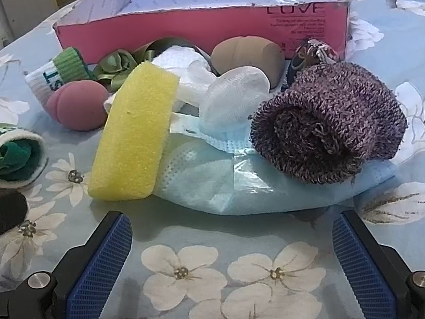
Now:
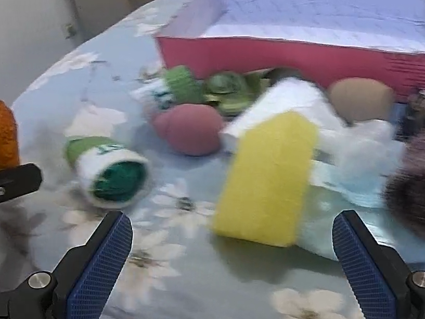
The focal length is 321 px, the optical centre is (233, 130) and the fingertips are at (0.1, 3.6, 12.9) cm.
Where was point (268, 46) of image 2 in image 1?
[151, 18]
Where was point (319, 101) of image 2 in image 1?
[196, 62]
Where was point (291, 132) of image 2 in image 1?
[147, 81]
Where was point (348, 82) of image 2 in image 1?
[229, 41]
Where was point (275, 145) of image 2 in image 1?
[128, 95]
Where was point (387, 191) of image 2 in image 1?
[254, 132]
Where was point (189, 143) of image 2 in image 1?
[77, 118]
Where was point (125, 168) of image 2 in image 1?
[18, 145]
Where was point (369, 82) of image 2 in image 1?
[252, 39]
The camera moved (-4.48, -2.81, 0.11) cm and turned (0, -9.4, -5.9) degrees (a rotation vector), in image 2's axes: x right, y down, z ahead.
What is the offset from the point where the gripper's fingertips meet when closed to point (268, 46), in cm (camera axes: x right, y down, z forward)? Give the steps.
In image 1: (151, 18)
Lens distortion: too large to triangulate
Depth by eye ≈ 25.3 cm
Right of the camera ≈ 2.8 cm
Down from the camera ≈ -6.8 cm
From the fingertips = (right, down, depth) − fingertips = (2.8, -6.8, 25.3) − (0.1, 3.6, 12.9) = (2.7, -10.4, 12.4) cm
Between the fingers? no
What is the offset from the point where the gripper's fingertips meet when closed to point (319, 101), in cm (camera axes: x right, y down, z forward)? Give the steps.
In image 1: (196, 62)
Lens distortion: small
Without the rotation = (196, 62) rotated by (0, 9.4, 5.9) degrees = (256, 62)
Disparity in x = 256 − 319 = -63 px
Pixels from centre = 256 − 233 = 23 px
Depth = (focal length × move right − pixels from centre × move ahead) / disparity = (321 × (-4.48) − 23 × 0.11) / (-63) = (-1438.08 − 2.53) / (-63) = -1440.61 / (-63) = 22.9 cm
Right of the camera ≈ 6.3 cm
Down from the camera ≈ -2.1 cm
From the fingertips = (right, down, depth) − fingertips = (6.3, -2.1, 22.9) − (0.1, 3.6, 12.9) = (6.2, -5.7, 10.0) cm
Between the fingers? no
